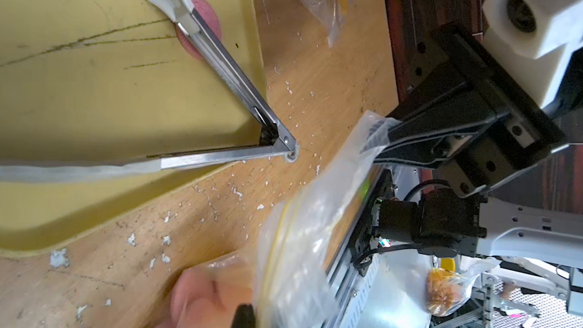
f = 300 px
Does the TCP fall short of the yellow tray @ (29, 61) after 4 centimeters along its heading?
Yes.
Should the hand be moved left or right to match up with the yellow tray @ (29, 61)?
left
